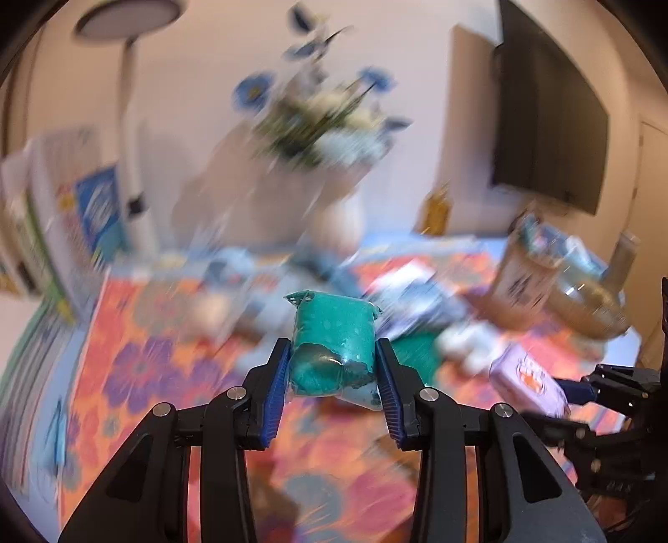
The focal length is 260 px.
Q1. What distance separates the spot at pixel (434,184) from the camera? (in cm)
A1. Roughly 53.7 centimetres

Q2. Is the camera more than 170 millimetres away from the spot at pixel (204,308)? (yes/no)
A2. Yes

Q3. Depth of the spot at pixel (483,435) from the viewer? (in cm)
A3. Roughly 6.0 centimetres

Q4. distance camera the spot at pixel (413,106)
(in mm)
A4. Roughly 418 millimetres

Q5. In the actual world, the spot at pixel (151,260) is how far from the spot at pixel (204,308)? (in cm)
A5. Roughly 20.7 centimetres

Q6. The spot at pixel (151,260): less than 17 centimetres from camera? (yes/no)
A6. No

